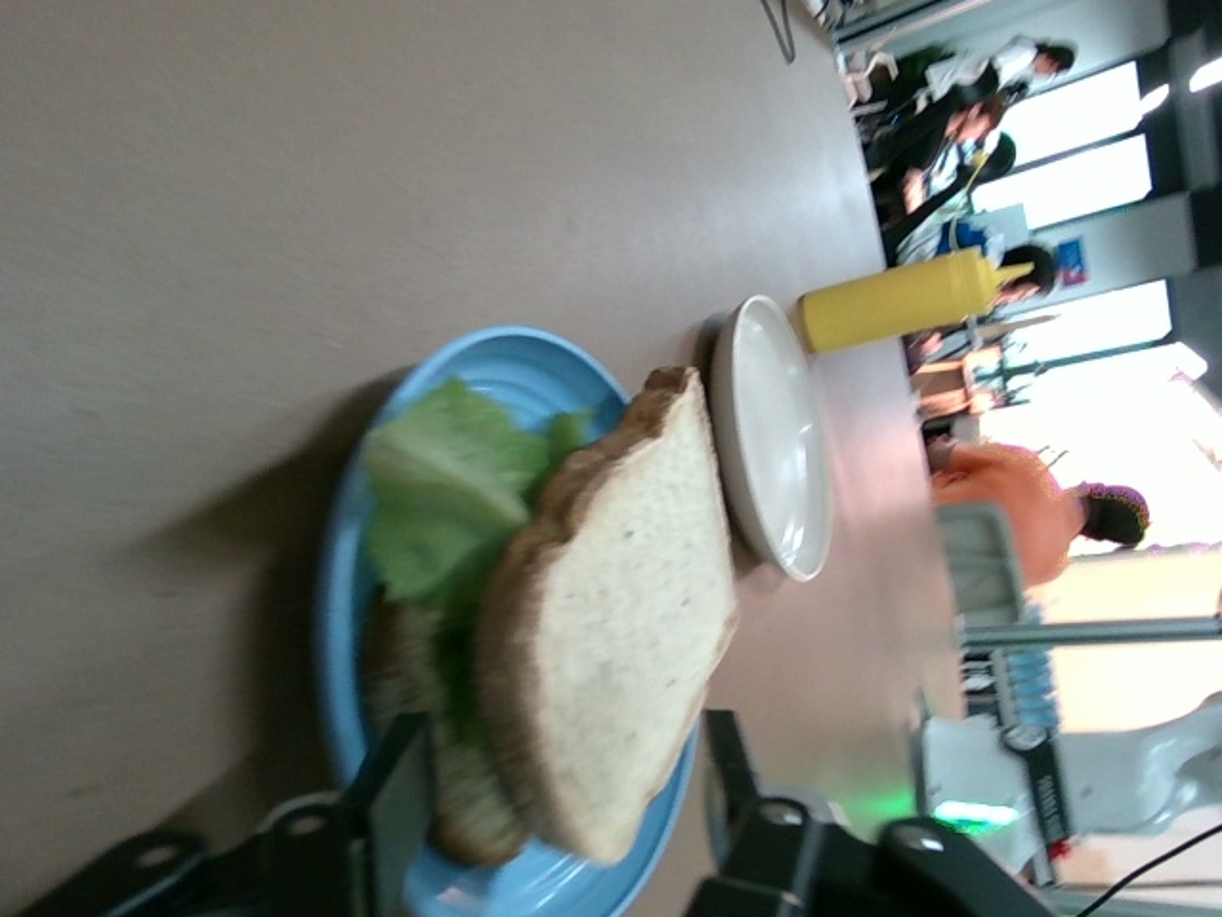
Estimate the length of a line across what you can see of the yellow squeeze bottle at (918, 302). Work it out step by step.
True size ~ 6.1 cm
Opposite edges: (909, 264), (925, 326)
Apparent size = sqrt((925 - 909)**2 + (326 - 264)**2) = 64 px
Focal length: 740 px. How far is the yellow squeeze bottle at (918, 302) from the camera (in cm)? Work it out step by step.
Depth = focal length * true size / apparent size = 740 * 6.1 / 64 = 70.5 cm
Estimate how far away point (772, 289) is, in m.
0.66
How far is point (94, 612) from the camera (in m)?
0.15
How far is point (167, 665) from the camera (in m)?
0.16
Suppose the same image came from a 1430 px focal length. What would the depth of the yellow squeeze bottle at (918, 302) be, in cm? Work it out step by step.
Depth = focal length * true size / apparent size = 1430 * 6.1 / 64 = 136.3 cm
